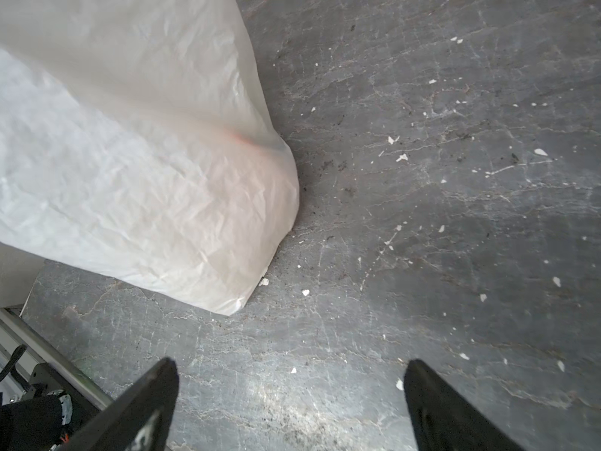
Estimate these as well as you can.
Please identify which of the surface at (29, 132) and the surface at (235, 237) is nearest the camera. the surface at (29, 132)
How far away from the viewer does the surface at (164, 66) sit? ~13.8 cm
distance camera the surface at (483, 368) ~20.2 cm
